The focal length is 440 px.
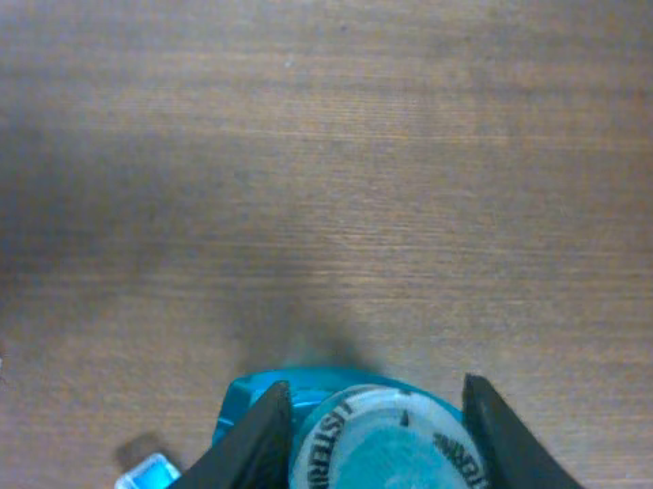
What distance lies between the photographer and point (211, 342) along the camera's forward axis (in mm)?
245

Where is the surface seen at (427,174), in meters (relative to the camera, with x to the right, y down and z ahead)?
(0.066, -0.045, 0.281)

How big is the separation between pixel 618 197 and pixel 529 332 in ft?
0.383

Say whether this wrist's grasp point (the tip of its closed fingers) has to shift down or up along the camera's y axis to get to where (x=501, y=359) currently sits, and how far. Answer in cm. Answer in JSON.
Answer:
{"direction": "down", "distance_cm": 3.1}

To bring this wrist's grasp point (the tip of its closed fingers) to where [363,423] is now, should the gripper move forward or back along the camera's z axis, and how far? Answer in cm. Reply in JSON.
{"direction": "back", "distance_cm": 2.2}

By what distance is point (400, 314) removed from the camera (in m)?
0.252

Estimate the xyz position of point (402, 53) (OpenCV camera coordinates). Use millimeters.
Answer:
(54, -137, 311)

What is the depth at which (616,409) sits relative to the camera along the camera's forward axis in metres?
0.238

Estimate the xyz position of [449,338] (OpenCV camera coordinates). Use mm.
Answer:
(71, 54, 249)

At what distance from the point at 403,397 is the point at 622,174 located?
11.41 inches

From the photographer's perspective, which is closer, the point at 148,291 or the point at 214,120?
the point at 148,291

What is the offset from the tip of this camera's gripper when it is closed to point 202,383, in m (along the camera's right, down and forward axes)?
(-0.072, 0.039, 0.143)

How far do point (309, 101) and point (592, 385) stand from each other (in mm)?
247

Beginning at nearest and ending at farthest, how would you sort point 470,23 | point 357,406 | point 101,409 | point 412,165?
1. point 357,406
2. point 101,409
3. point 412,165
4. point 470,23

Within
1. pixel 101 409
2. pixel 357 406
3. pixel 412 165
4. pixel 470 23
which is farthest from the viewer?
pixel 470 23

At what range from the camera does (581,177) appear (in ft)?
0.932

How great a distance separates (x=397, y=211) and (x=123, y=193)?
0.165 meters

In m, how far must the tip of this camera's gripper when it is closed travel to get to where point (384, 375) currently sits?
0.152

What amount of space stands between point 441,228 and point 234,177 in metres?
0.131

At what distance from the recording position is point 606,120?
0.983ft

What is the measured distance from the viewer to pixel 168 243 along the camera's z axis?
10.31 inches

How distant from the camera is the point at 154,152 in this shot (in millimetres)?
280

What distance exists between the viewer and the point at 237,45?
0.307 metres

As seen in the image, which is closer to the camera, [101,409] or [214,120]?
[101,409]

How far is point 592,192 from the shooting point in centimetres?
28.1

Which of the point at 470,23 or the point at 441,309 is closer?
the point at 441,309

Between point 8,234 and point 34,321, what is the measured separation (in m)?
0.054
